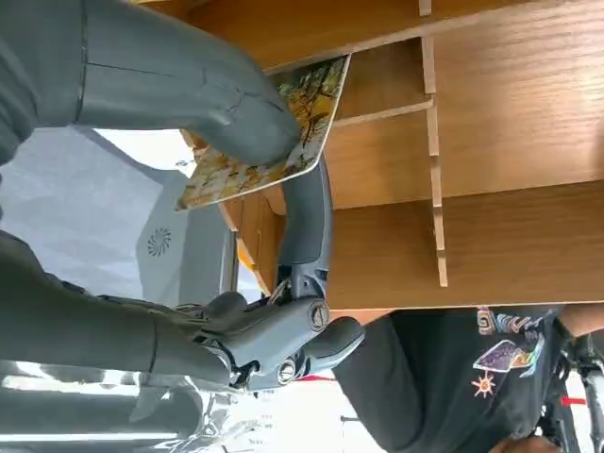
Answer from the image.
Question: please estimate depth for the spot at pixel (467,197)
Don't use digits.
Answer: Twenty-four centimetres

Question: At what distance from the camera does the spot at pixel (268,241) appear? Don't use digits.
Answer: Twenty-four centimetres

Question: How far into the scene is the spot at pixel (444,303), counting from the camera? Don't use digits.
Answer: Twenty-one centimetres

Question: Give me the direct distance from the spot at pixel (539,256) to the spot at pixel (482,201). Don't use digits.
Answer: Four centimetres

